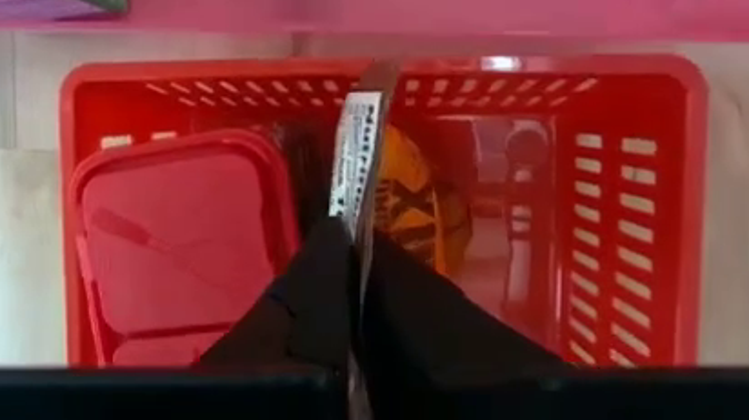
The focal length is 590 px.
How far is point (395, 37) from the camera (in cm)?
19.1
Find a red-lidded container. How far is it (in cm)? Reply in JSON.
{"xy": [180, 199], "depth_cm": 11.9}
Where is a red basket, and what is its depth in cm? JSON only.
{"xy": [560, 137], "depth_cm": 18.3}
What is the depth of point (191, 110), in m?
0.172
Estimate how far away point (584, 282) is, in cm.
17.4
